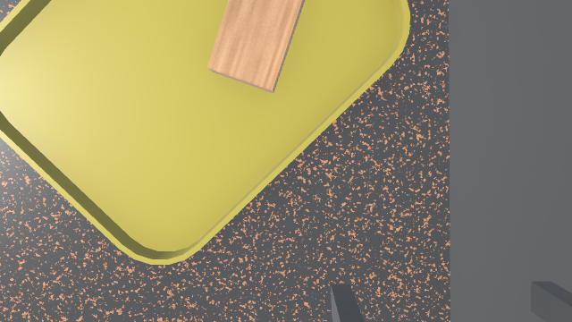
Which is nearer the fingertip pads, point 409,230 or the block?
Point 409,230
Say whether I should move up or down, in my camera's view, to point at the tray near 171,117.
Up
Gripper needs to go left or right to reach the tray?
Left
